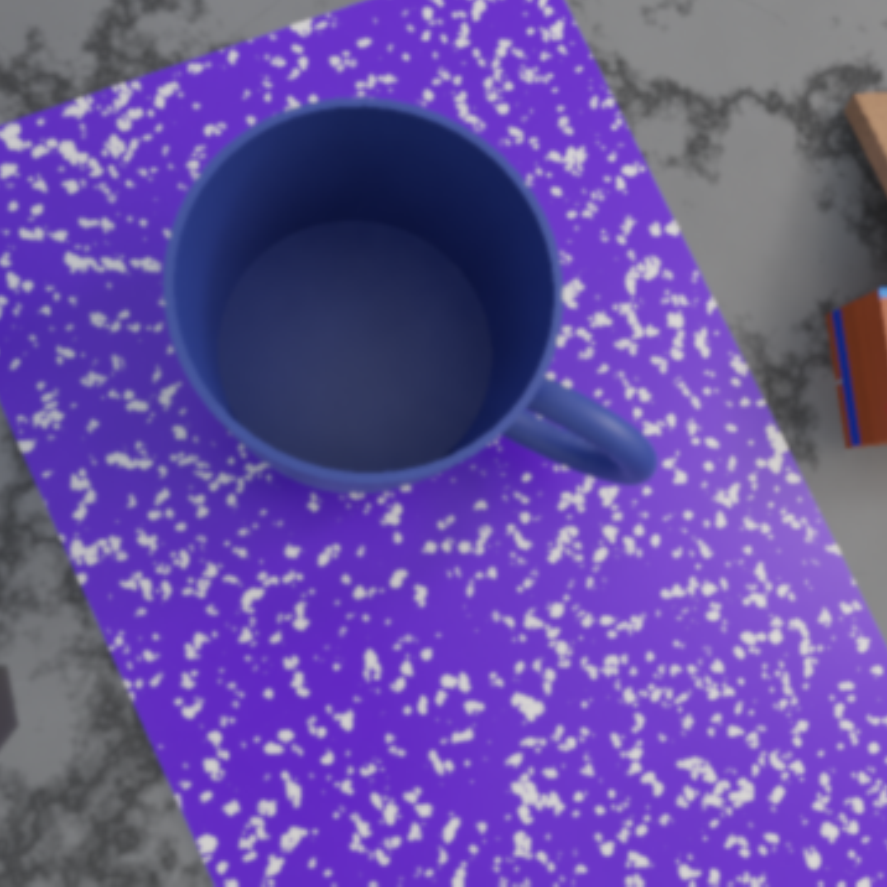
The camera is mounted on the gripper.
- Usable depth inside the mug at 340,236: 7.3 centimetres
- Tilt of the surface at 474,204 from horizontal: 88 deg
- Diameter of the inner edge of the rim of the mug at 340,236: 8.8 centimetres
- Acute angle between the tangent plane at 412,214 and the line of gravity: 3 deg
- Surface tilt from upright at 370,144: 1 deg
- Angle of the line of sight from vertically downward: 10 deg
